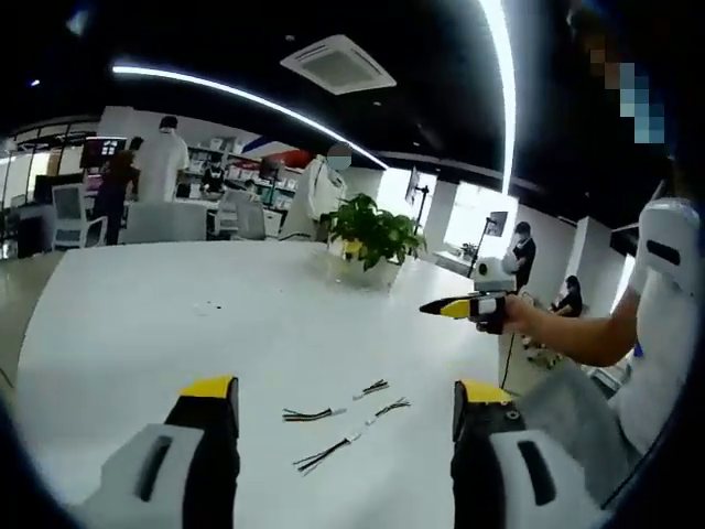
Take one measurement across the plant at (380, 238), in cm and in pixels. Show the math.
Actual size ~ 31.3 cm
Edge pixels: (341, 204), (404, 259)
Size in the image = sqrt((404 - 341)**2 + (259 - 204)**2) = 84 px
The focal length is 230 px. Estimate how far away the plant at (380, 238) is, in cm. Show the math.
Depth = focal length * actual size / size in the image = 230 * 31.3 / 84 = 85.7 cm
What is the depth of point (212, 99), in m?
2.934
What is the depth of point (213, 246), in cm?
85.4
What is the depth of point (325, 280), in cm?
81.8
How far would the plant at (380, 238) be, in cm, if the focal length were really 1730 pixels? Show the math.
Depth = focal length * actual size / size in the image = 1730 * 31.3 / 84 = 644.6 cm
